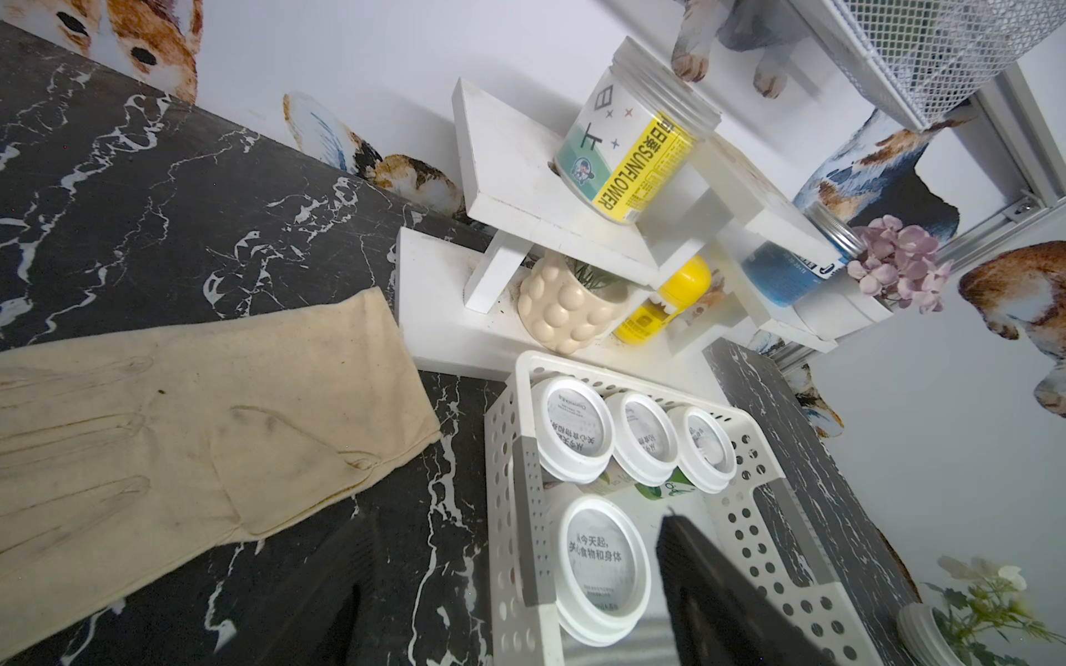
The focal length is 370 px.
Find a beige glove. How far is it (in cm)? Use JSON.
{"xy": [179, 438], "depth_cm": 19.3}
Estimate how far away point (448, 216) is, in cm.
47.7
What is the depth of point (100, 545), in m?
0.16
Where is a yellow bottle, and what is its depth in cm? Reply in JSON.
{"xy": [686, 285], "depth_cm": 41.6}
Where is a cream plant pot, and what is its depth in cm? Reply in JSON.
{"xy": [564, 315], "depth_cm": 35.3}
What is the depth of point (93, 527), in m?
0.16
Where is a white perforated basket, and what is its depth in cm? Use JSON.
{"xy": [816, 606], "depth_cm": 32.1}
